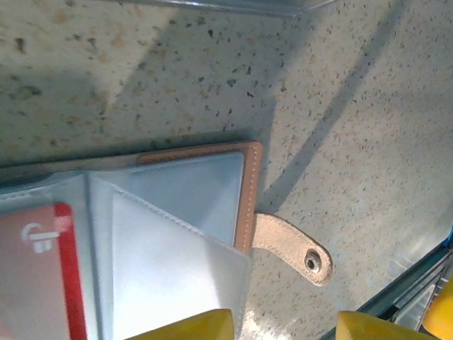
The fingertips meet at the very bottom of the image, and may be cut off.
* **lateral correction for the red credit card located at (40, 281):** left
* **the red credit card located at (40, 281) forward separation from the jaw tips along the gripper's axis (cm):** 1.6
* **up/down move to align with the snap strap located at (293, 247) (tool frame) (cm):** down 3.0
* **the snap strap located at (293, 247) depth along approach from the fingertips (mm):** 79
